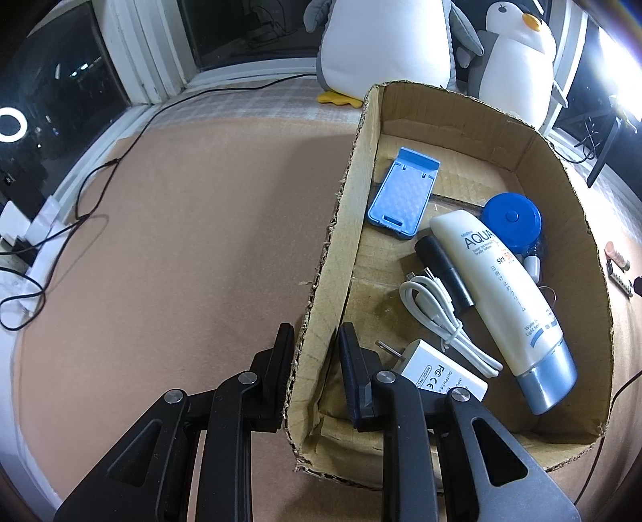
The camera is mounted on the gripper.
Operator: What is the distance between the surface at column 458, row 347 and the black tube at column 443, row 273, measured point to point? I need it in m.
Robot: approx 0.043 metres
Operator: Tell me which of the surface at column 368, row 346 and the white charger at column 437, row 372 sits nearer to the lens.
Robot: Looks like the white charger at column 437, row 372.
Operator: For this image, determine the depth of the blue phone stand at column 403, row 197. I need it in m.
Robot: Its depth is about 0.164 metres.
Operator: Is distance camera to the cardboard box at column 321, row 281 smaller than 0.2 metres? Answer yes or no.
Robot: yes
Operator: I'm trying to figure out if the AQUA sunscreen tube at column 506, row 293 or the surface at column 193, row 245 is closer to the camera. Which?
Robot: The closer one is the AQUA sunscreen tube at column 506, row 293.
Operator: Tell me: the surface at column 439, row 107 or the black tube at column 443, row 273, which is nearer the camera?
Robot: The black tube at column 443, row 273, by the look of it.
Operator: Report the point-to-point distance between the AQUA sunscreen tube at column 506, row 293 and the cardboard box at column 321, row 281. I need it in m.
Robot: roughly 0.105 metres
